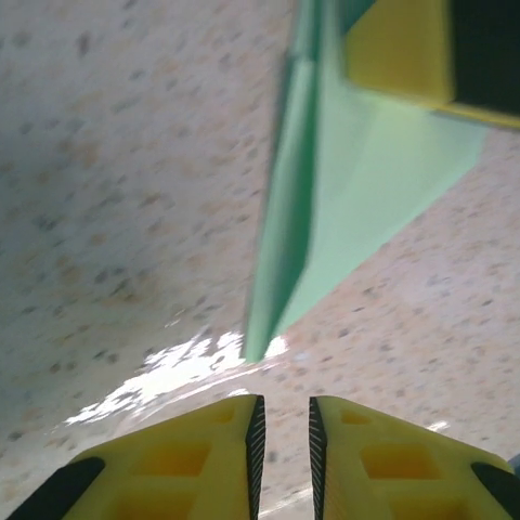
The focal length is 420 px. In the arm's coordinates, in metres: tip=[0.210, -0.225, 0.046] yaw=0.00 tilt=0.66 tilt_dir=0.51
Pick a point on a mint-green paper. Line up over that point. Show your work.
Mint-green paper: pixel (364, 159)
Spot straight below the gripper: (213, 356)
Offset right in the picture ≈ 0.057 m
Offset up in the picture ≈ 0.059 m
Picture right, in the arm's axes = (cos(yaw), sin(yaw)) = (cos(0.00), sin(0.00)) = (1.000, 0.000)
Picture up, in the arm's axes = (-sin(yaw), cos(yaw)) = (0.000, 1.000)
Move = offset right * picture right + offset up * picture up = 0.057 * (1.000, 0.000) + 0.059 * (0.000, 1.000) = (0.057, 0.059) m
New position = tip + move = (0.210, -0.225) + (0.057, 0.059) = (0.267, -0.166) m
Length of the move = sqrt(0.057^2 + 0.059^2) = 0.082 m
Lined up before the move (within 0.02 m)? 0.082 >= 0.02, so no
